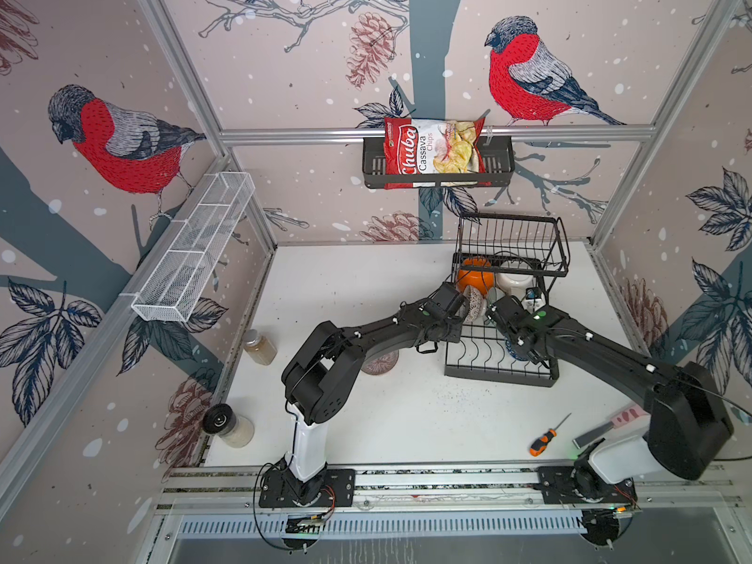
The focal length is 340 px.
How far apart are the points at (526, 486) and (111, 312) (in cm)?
89.9
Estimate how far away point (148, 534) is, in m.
0.706
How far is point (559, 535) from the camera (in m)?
0.699
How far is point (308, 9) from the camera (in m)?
0.760
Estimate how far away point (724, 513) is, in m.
0.720
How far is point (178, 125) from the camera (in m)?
0.812
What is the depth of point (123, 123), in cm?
67.1
